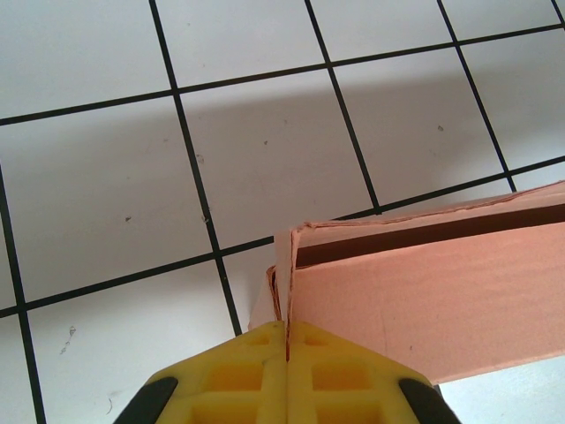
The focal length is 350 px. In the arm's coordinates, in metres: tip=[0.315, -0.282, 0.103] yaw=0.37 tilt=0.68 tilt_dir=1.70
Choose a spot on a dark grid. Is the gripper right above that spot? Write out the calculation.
Dark grid: pixel (22, 306)
Spot straight below the gripper: (249, 312)
Error right in the picture ≈ -0.113 m
Error up in the picture ≈ 0.004 m
Picture right, in the arm's axes = (cos(yaw), sin(yaw)) = (cos(0.37), sin(0.37)) = (0.932, 0.362)
Picture up, in the arm's axes = (-sin(yaw), cos(yaw)) = (-0.362, 0.932)
Move = error right × picture right + error up × picture up = -0.113 × (0.932, 0.362) + 0.004 × (-0.362, 0.932) = (-0.107, -0.037) m
Goal = tip + move = (0.315, -0.282) + (-0.107, -0.037) = (0.208, -0.319) m
Distance to move = √((-0.107)² + (-0.037)²) = 0.113 m
Lined up (within 0.02 m)? 0.113 ≥ 0.02, so no
